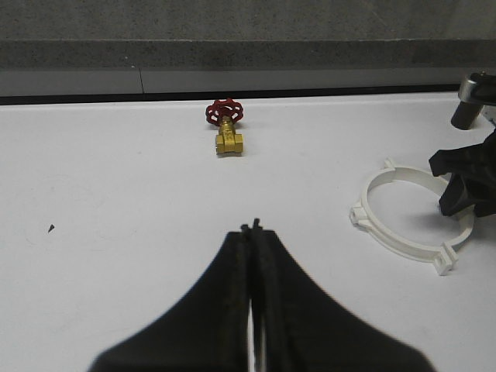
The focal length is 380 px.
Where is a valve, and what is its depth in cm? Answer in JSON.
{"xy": [225, 112], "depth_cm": 51.7}
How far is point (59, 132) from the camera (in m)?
0.511
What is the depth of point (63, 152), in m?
0.484
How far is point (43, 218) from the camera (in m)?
0.407
